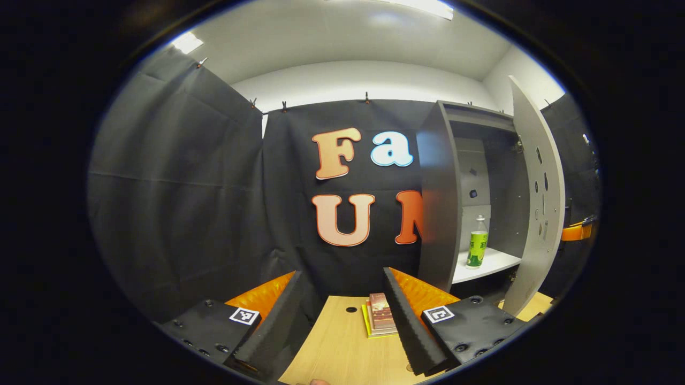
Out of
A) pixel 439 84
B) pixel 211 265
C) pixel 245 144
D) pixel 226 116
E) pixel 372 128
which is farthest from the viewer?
pixel 439 84

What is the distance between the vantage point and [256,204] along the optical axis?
819 millimetres

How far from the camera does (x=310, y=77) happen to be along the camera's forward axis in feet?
5.224

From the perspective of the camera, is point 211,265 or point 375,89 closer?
point 211,265

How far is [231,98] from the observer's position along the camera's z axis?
0.604 m

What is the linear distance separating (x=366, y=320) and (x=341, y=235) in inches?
20.36

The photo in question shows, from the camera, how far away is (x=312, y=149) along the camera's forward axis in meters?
0.956

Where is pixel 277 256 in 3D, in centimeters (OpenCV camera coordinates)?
(-36.3, 40.3, 86.3)

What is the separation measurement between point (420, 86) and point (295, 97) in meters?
1.389

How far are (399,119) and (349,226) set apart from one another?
0.771m

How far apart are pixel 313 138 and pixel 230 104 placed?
543 millimetres

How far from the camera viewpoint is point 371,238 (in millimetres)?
842

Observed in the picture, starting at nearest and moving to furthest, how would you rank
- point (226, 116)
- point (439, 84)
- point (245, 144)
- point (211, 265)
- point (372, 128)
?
point (211, 265) < point (226, 116) < point (245, 144) < point (372, 128) < point (439, 84)

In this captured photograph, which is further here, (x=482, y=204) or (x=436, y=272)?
(x=482, y=204)

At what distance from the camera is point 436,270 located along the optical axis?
490 millimetres

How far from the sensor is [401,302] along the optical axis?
0.086 m

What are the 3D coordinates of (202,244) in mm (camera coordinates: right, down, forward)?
(-510, 208, 449)

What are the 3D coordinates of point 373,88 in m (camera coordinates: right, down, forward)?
(0.332, -1.262, 1.457)

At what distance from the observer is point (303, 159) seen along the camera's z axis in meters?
0.956

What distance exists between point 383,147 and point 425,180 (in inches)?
13.66

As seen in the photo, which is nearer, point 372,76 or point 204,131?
point 204,131

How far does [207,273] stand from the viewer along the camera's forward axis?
1.393 ft

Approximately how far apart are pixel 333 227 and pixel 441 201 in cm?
56.3
